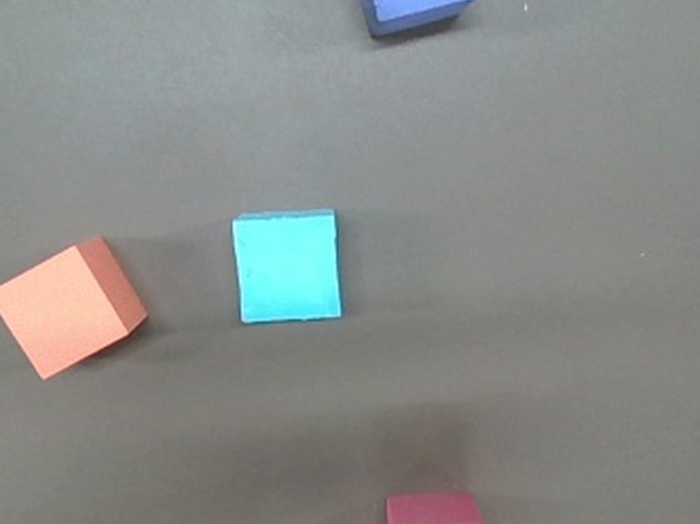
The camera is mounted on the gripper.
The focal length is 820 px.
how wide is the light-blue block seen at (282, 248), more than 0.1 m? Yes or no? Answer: no
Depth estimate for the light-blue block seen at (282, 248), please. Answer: That's 0.476 m.
